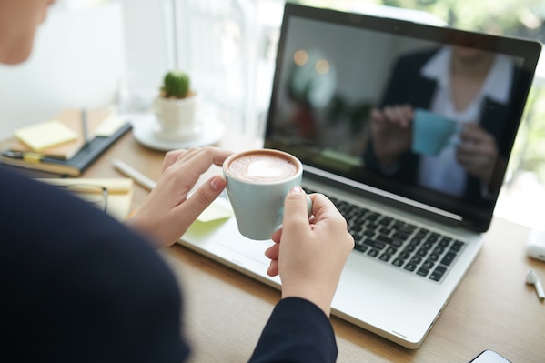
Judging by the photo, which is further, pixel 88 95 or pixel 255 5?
pixel 255 5

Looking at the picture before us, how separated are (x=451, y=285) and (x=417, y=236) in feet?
0.39

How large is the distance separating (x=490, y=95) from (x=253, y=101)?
3.55ft

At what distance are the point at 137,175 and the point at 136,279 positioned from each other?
74 centimetres

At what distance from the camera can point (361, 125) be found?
926 mm

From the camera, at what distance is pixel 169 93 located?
1.12 meters

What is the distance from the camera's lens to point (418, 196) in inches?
34.6

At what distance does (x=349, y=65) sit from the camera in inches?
36.2

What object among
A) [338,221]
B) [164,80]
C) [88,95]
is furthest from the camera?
[88,95]

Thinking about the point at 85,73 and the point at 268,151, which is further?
the point at 85,73

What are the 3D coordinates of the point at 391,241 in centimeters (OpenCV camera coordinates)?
(20, 10, 80)

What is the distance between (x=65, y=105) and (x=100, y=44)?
198 millimetres

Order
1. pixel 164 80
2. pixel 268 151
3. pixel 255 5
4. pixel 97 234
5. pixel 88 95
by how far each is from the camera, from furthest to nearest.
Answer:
pixel 255 5 → pixel 88 95 → pixel 164 80 → pixel 268 151 → pixel 97 234

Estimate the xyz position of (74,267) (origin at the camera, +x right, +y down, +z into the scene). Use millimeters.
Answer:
(-120, 52, 289)

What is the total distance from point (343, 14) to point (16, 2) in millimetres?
652

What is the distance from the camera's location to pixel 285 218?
54 cm

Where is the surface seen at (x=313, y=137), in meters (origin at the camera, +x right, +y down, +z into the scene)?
(0.08, -0.09, 0.99)

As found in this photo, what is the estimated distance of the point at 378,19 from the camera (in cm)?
88

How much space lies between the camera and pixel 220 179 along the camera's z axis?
634mm

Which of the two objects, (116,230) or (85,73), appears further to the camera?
(85,73)

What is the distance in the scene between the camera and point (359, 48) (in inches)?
35.5

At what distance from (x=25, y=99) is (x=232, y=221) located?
0.69 meters

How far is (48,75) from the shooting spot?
121 centimetres
